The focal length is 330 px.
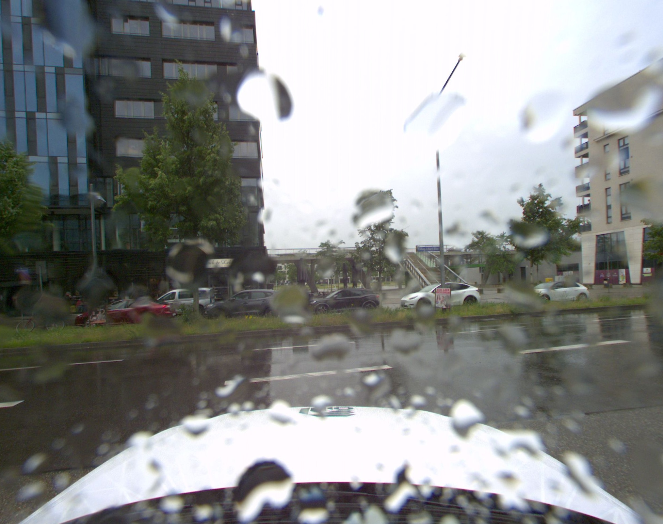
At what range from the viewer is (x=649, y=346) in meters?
6.91

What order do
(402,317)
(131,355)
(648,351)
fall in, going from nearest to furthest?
1. (648,351)
2. (131,355)
3. (402,317)

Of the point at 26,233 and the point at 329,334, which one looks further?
the point at 26,233

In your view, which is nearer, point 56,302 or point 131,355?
point 131,355

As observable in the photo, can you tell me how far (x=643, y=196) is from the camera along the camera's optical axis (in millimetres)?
41235

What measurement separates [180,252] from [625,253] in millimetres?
52449

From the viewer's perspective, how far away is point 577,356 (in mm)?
6465

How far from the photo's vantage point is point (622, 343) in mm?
7487

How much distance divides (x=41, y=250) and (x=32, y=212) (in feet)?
37.7

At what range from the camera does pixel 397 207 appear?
1609 centimetres

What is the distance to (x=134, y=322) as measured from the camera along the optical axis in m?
15.9

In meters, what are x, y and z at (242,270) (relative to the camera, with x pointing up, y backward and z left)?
(-0.75, -28.07, 7.70)

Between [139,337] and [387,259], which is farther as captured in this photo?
[387,259]

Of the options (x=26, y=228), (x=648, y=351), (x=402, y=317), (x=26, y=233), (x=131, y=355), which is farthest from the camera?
(x=26, y=233)

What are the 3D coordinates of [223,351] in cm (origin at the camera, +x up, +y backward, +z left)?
(-318, -1159, 392)

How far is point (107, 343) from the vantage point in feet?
34.3

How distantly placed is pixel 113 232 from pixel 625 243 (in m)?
60.5

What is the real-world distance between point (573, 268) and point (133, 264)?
57522mm

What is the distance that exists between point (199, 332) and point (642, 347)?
39.3ft

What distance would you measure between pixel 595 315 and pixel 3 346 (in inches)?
948

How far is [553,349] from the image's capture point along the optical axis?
7.09m

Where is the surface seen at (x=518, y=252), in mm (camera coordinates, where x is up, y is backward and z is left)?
(454, -18511, -10208)

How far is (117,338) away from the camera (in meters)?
10.9
